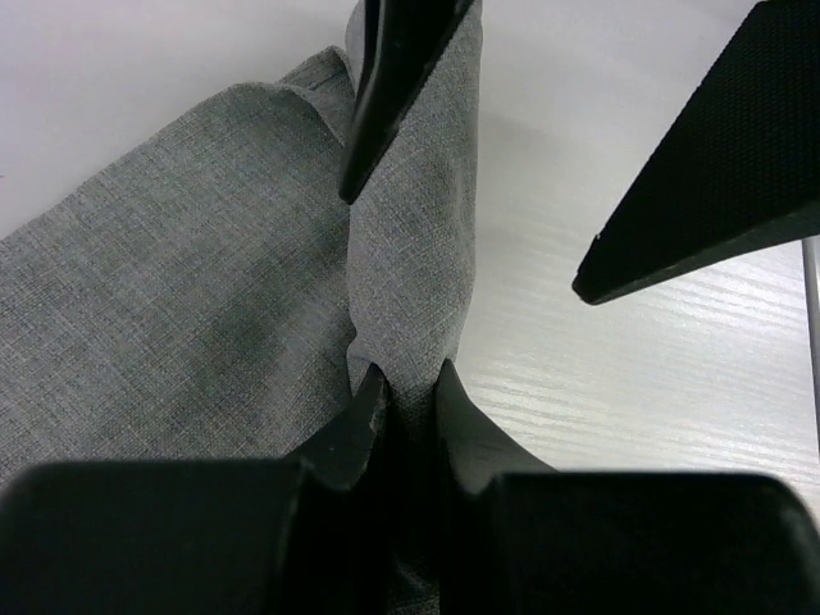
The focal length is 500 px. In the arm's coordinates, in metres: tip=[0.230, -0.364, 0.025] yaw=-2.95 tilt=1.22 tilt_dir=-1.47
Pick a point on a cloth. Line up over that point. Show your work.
Cloth: at (200, 306)
Where the gripper would land: (411, 372)
Error right in the picture ≈ -0.064 m
Error up in the picture ≈ 0.022 m
Picture right, in the arm's axes = (cos(yaw), sin(yaw)) = (cos(-2.95), sin(-2.95)) = (-0.982, -0.190)
Picture up, in the arm's axes = (-sin(yaw), cos(yaw)) = (0.190, -0.982)
Move = error right * picture right + error up * picture up = -0.064 * (-0.982, -0.190) + 0.022 * (0.190, -0.982) = (0.067, -0.009) m
Goal = tip + move = (0.230, -0.364) + (0.067, -0.009) = (0.297, -0.373) m
Length of the move = sqrt(0.067^2 + (-0.009)^2) = 0.068 m
Lined up already (within 0.02 m)? 0.068 >= 0.02, so no
